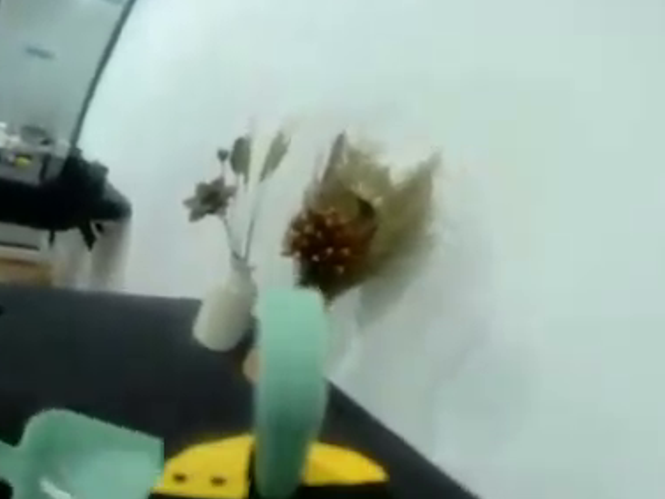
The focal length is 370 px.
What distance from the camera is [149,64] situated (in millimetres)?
1267

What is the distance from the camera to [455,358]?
473 millimetres

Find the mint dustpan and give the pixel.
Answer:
(78,473)

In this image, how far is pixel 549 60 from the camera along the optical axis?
425 mm

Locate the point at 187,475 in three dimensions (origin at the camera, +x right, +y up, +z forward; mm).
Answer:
(-33, -54, 71)

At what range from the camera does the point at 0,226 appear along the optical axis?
4.980 feet

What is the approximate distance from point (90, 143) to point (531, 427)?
208.4 centimetres

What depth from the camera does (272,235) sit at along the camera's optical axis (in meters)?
0.716

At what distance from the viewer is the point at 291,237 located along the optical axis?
0.447 m

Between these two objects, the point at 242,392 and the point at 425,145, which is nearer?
the point at 242,392

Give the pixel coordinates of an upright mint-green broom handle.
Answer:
[286,385]

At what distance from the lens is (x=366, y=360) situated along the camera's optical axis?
1.822 feet

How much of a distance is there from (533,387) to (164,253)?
93.1cm

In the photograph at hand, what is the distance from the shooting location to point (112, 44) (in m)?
1.718

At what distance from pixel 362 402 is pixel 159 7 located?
1.833m

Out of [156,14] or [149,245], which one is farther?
[156,14]

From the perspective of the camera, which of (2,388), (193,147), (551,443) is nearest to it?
(2,388)

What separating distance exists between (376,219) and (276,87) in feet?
1.547

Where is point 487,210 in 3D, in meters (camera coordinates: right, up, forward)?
(0.214, 0.053, 0.475)
